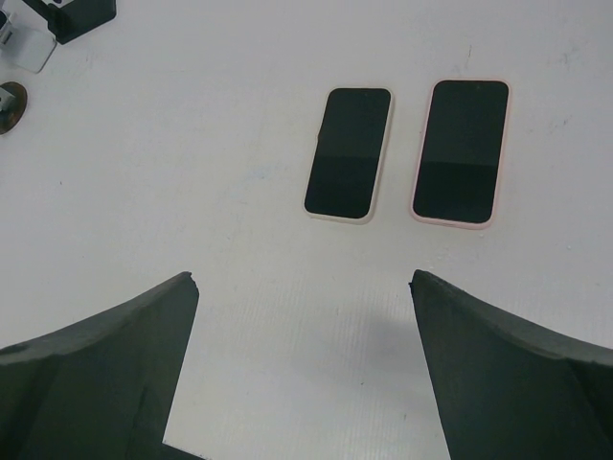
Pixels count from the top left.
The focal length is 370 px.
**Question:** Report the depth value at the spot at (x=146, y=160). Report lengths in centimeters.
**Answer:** 48.7 cm

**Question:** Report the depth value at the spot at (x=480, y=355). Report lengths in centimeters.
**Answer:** 9.0 cm

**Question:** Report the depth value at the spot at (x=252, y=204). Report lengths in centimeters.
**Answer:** 42.2 cm

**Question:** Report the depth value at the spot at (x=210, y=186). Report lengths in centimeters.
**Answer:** 44.6 cm

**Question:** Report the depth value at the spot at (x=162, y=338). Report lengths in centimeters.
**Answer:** 11.5 cm

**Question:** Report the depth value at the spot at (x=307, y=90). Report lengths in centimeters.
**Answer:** 43.6 cm

